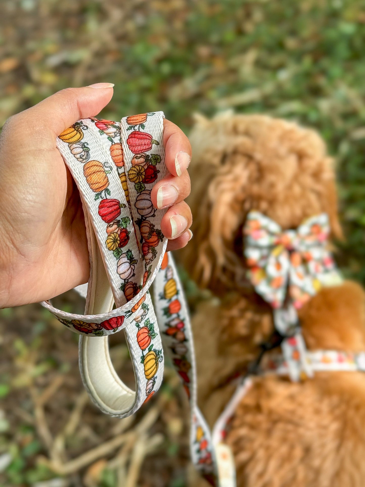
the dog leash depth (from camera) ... 17.3 in
